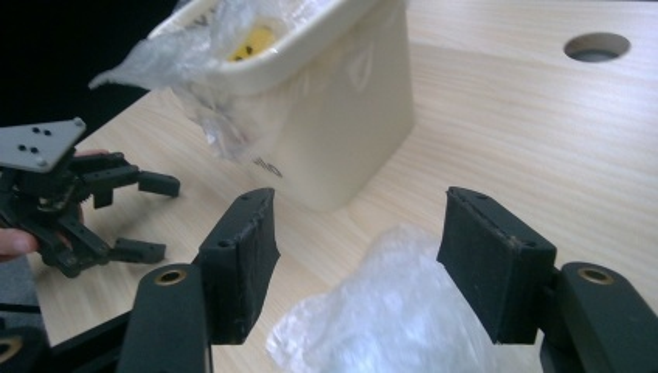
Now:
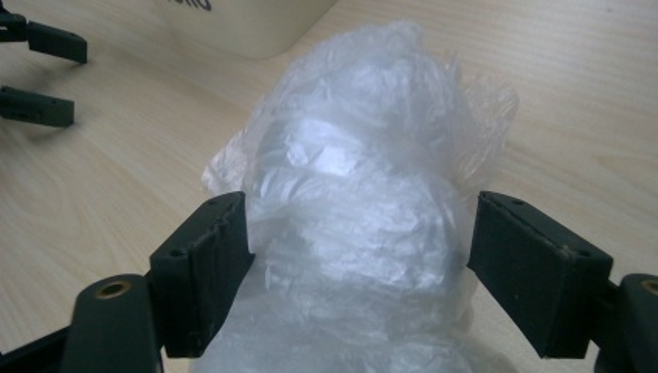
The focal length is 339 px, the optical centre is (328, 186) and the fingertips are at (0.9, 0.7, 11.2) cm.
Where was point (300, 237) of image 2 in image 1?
out of view
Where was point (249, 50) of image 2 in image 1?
[313, 206]
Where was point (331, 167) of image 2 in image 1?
out of view
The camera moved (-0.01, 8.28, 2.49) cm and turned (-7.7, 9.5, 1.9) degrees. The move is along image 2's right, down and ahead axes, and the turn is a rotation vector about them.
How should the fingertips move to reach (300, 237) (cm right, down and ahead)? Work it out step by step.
Match in image 1: out of view, so can't triangulate
Depth ≈ 9.5 cm
Right of the camera = (x - centre x) * depth / focal length = (300 - 328) * 9.5 / 339 = -0.8 cm
Down from the camera = (y - centre y) * depth / focal length = (237 - 186) * 9.5 / 339 = 1.4 cm
Offset = (right, down, depth) - fingertips = (-0.8, 1.4, 9.5) - (0.9, 0.7, 11.2) = (-1.7, 0.7, -1.7) cm
Would closing now pinch that exact spot? yes
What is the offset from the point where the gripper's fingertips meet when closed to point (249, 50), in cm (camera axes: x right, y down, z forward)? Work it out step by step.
Match in image 1: (313, 206)
Lens distortion: small
Without the rotation = (313, 206) rotated by (7.7, -9.5, -1.9) degrees = (256, 162)
Shift in y = 162 - 50 = 112 px
Pixels from centre = 162 - 186 = -24 px
Depth = (focal length * move down - pixels from centre * move ahead) / shift = (339 * 8.28 - (-24) * 2.49) / 112 = (2806.92 - (-59.76)) / 112 = 2866.68 / 112 = 25.6 cm
Right of the camera = (x - centre x) * depth / focal length = (249 - 328) * 25.6 / 339 = -6.0 cm
Down from the camera = (y - centre y) * depth / focal length = (50 - 186) * 25.6 / 339 = -10.3 cm
Offset = (right, down, depth) - fingertips = (-6.0, -10.3, 25.6) - (0.9, 0.7, 11.2) = (-6.9, -11.0, 14.4) cm
Would closing now pinch that exact spot? no
